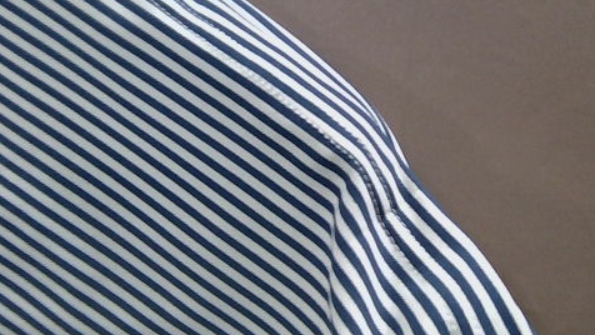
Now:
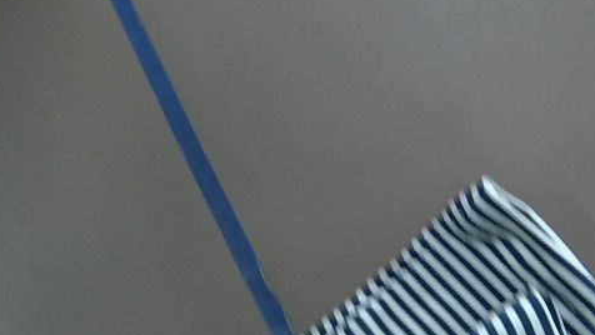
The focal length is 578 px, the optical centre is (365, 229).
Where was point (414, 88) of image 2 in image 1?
out of view
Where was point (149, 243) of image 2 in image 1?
out of view
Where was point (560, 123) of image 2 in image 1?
out of view
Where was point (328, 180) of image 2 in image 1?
out of view
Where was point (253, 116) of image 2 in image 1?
out of view
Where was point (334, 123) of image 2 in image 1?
out of view
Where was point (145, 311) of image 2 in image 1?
out of view
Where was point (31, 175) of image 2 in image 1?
out of view
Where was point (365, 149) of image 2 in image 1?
out of view
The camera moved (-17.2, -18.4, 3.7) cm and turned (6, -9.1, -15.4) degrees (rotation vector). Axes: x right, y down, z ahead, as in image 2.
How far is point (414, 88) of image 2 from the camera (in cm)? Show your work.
In image 1: out of view, so can't triangulate
Depth ≈ 24.7 cm
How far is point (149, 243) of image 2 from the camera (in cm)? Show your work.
In image 1: out of view, so can't triangulate
Depth ≈ 26.4 cm
